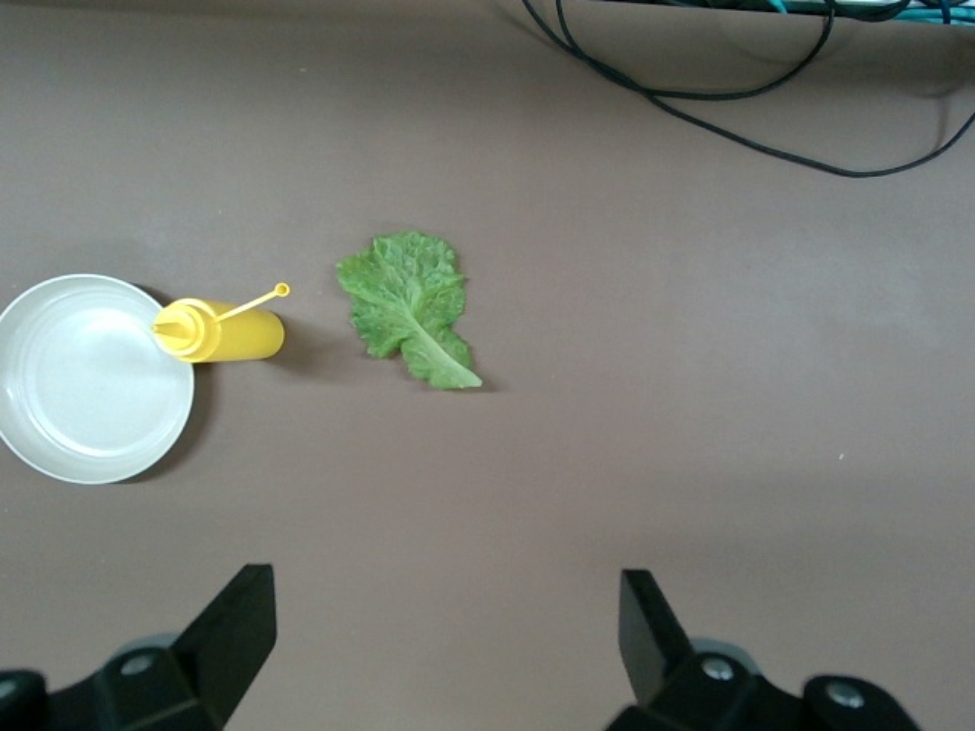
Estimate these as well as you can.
To list the yellow squeeze bottle near (201,331) ahead of the leaf near (404,282) when naming things across the image from one edge to the other, which edge, left or right, do you begin at?
left
Listing them left to right as the camera sees them, which should I name first, the yellow squeeze bottle near (201,331) or the leaf near (404,282)?
the yellow squeeze bottle
